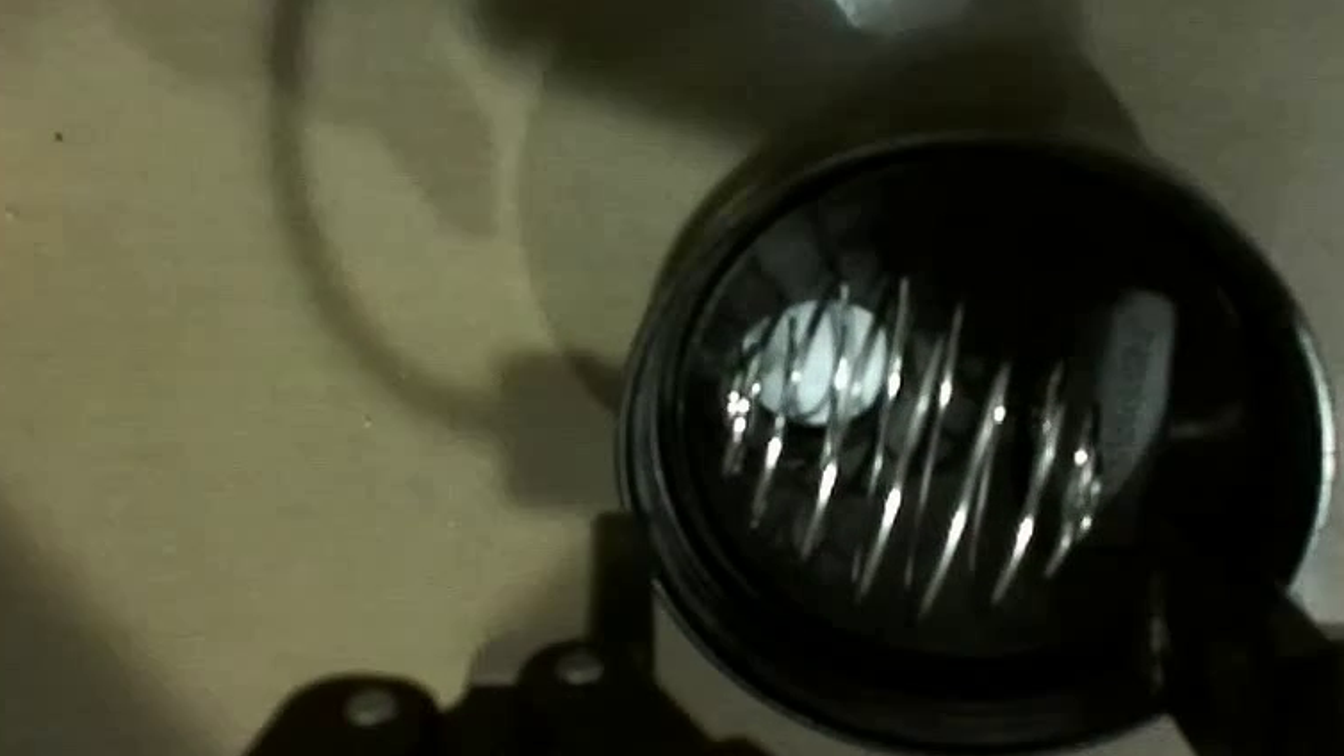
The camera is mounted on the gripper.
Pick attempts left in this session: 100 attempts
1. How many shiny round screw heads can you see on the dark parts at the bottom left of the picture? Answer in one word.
Two
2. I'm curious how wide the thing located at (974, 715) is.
Probably around 9.4 centimeters.
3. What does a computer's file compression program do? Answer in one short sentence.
It makes files take up less storage space.
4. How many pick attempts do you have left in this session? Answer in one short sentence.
I have 100 attempts left.
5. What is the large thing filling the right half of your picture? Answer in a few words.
A dark round object with shiny wire-like coils
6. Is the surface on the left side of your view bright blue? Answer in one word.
No
